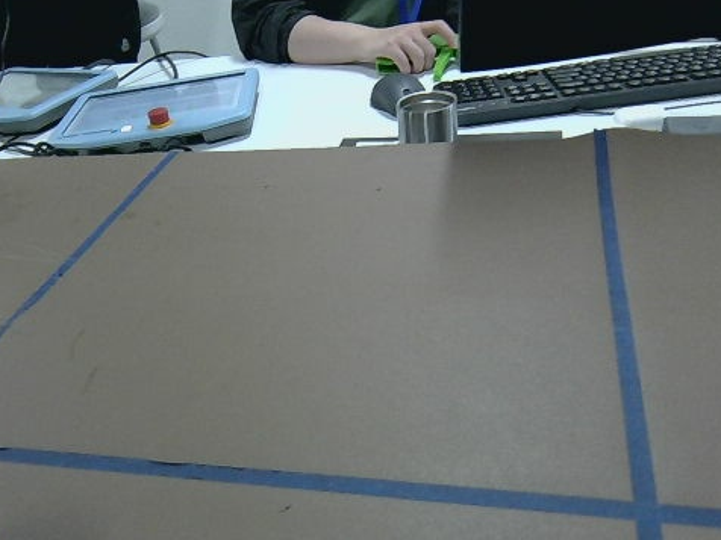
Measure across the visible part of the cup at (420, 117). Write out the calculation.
Real size ≈ 5.6 cm
Endpoints: (397, 117), (456, 117)
Apparent size = 456 - 397 = 59 px
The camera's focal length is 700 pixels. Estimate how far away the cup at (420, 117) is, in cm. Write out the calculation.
Distance from the camera = focal length · real size / apparent size = 700 · 5.6 / 59 = 66.4 cm
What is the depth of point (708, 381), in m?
0.361
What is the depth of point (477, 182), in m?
0.569
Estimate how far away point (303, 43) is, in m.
1.188
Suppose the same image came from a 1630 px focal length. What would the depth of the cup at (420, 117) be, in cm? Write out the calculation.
Distance from the camera = focal length · real size / apparent size = 1630 · 5.6 / 59 = 154.7 cm
